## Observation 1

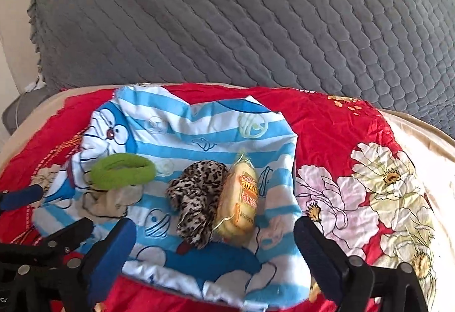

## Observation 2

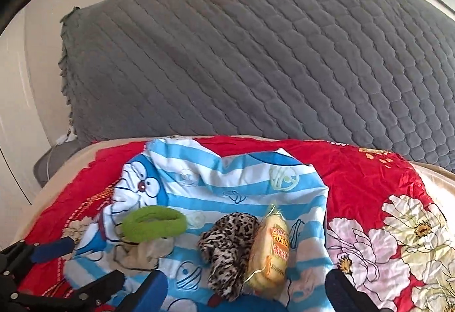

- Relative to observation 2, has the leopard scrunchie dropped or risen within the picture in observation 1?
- Risen.
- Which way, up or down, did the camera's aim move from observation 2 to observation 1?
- Down.
